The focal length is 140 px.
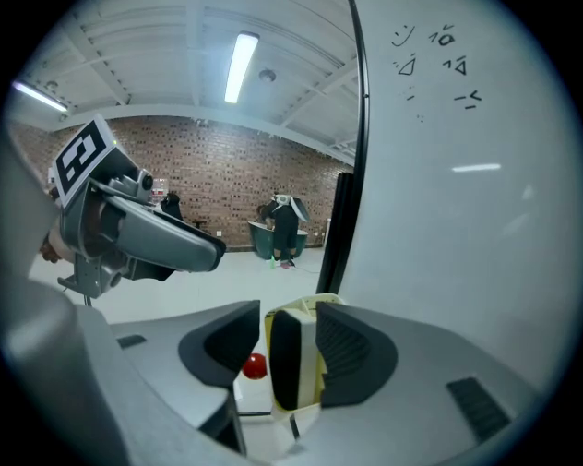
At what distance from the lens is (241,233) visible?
2.748 metres

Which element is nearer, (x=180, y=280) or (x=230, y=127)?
(x=180, y=280)

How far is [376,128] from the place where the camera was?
4.87 inches

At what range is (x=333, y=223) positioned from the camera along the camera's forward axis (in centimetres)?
19.1

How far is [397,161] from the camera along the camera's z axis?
0.105 m

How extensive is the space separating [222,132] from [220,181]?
929 mm

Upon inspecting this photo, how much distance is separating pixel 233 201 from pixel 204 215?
61.1 cm

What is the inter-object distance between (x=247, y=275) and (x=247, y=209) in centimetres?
132.5

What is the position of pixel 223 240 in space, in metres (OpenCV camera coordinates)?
(-1.344, 0.149, 2.603)

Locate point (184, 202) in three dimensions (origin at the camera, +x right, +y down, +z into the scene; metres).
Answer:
(-1.895, -0.539, 2.097)

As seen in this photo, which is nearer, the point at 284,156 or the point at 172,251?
the point at 172,251

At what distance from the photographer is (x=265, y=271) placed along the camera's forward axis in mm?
2156

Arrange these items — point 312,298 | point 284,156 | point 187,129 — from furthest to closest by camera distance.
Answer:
point 284,156, point 187,129, point 312,298

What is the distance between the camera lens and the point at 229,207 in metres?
2.501

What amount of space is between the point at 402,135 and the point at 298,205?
1.978 m

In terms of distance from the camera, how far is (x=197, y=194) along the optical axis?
2174 millimetres

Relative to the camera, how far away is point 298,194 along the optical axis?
3.133m

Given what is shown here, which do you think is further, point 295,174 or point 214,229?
point 295,174

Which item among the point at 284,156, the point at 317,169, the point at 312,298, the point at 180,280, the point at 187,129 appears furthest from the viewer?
the point at 317,169

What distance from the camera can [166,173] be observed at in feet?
5.940

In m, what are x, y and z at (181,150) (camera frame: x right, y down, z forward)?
(-1.916, -1.426, 1.832)

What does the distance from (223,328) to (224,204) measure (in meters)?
2.745

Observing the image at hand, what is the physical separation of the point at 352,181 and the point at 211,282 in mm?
1986
